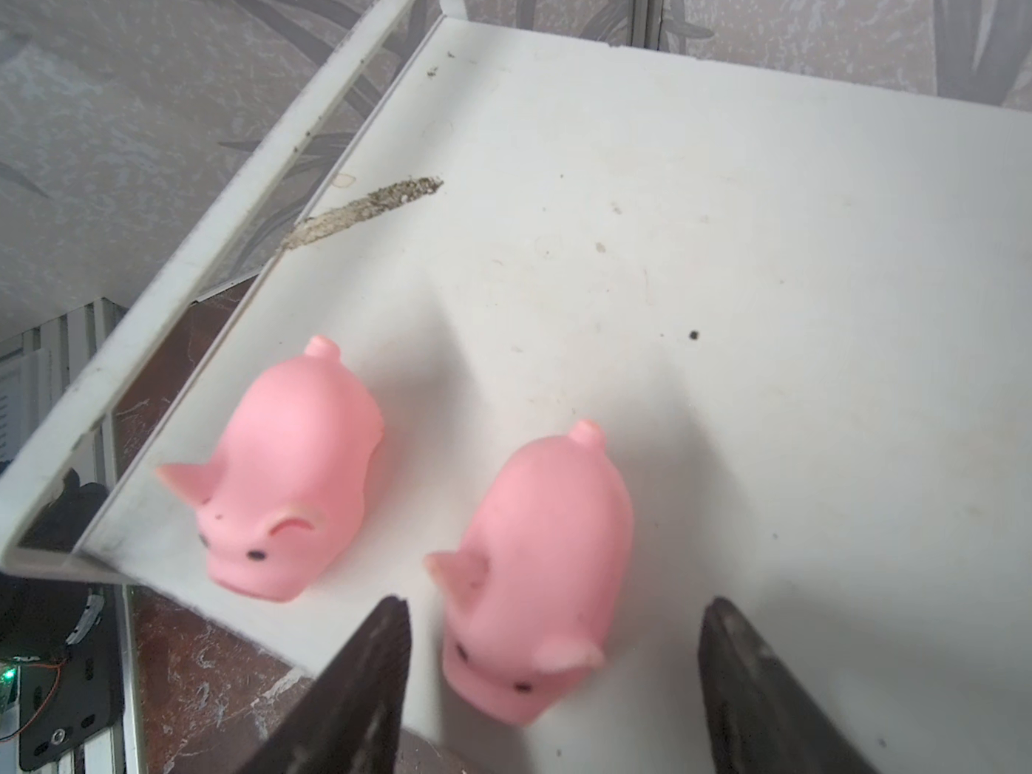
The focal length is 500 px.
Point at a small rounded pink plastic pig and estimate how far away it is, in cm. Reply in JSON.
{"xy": [273, 494], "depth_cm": 9.3}
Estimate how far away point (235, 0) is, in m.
0.444
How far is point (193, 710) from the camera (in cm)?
39.4
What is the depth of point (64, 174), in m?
0.481
